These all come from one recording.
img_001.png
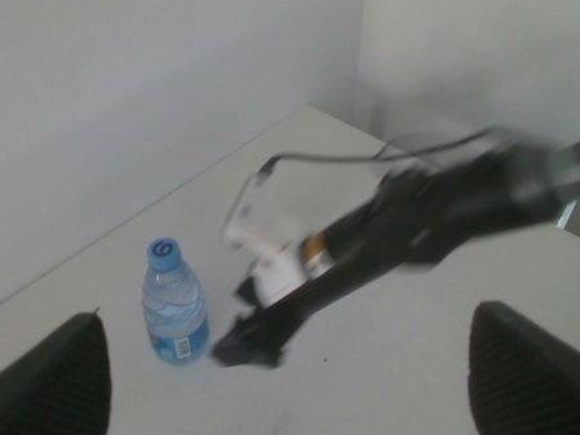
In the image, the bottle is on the left.
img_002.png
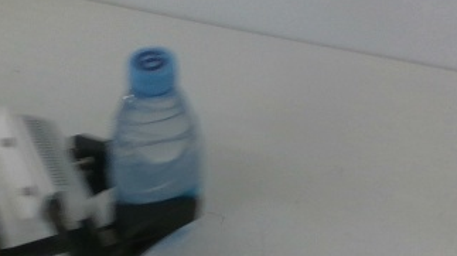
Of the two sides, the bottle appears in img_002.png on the left.
